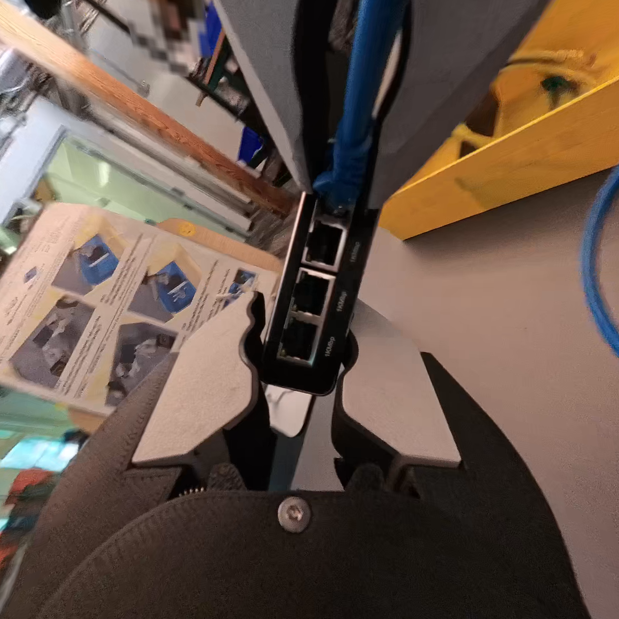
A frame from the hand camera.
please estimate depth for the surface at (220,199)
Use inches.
183.9 inches.

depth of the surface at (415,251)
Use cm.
It's roughly 44.8 centimetres from the lens.

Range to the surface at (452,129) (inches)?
That's 2.6 inches.

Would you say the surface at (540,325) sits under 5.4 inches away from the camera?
no

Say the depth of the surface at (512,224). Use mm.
341 millimetres.

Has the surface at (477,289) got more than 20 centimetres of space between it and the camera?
yes

